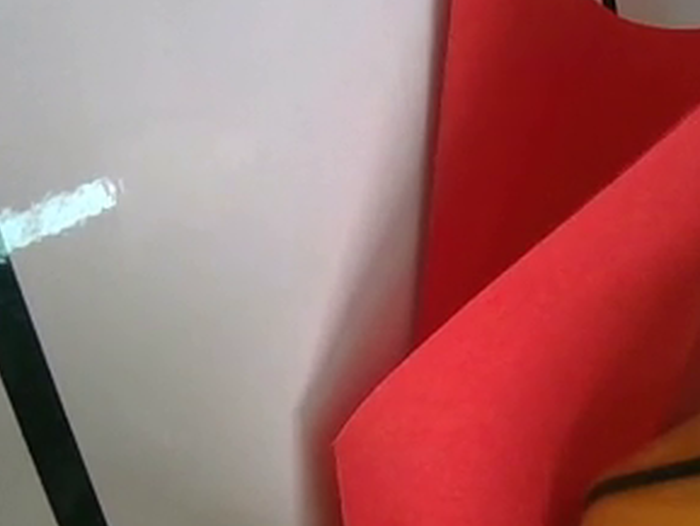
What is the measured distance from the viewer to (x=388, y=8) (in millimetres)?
105

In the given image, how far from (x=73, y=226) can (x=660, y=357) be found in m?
0.084

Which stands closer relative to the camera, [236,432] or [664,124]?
[236,432]

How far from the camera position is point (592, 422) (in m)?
0.121

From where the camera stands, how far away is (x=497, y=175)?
11.6 cm

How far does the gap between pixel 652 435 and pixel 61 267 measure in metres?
0.091

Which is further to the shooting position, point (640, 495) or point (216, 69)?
point (640, 495)

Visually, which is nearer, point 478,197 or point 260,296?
point 260,296

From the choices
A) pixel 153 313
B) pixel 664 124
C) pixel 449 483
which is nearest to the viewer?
pixel 153 313

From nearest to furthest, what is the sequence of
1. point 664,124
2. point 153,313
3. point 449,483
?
1. point 153,313
2. point 449,483
3. point 664,124

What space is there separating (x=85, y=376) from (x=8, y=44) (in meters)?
0.026

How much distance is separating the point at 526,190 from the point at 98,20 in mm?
59

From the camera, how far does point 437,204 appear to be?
108 mm

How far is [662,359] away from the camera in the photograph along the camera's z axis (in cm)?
13.0

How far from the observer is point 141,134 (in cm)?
8.2

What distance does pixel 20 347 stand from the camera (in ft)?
0.241

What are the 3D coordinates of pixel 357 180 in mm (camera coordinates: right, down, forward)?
(1, -8, 101)

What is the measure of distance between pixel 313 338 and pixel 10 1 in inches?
1.61

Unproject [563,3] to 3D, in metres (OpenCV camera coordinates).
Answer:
(0.028, -0.033, 0.126)

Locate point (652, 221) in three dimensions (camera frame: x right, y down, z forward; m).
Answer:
(0.038, -0.005, 0.121)

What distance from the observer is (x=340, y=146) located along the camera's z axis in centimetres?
9.9

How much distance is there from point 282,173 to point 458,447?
0.036m

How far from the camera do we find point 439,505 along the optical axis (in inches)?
4.10
